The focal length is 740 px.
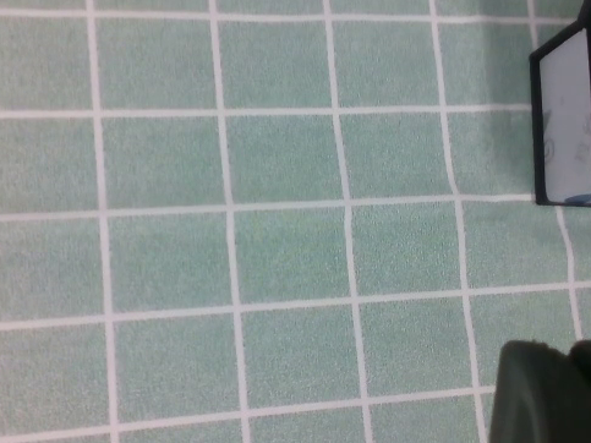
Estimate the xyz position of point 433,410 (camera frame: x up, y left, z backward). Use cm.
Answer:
(-7.2, -5.2, -28.0)

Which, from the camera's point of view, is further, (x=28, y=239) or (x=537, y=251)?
(x=537, y=251)

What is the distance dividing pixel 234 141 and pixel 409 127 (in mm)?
72

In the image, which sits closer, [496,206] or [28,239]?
[28,239]

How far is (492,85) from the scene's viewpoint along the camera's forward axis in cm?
31.3

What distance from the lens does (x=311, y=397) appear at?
27.1 cm

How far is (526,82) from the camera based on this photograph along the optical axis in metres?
0.32

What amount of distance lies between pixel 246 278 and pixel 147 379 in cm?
5.1

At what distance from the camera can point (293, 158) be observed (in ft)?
0.94

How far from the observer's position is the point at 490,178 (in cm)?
30.4

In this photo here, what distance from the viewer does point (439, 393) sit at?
28.2cm

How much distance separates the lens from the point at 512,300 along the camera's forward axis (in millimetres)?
296

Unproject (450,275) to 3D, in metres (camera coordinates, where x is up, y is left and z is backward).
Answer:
(-0.022, -0.061, -0.292)

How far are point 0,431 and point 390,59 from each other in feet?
0.67

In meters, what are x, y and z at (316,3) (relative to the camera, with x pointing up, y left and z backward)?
(0.088, -0.008, -0.303)

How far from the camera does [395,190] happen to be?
294 millimetres

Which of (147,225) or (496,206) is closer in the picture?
(147,225)

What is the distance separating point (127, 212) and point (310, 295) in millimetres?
74

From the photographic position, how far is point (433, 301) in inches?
11.36

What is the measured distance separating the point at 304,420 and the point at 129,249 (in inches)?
3.52

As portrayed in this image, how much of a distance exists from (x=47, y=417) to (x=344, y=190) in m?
0.14
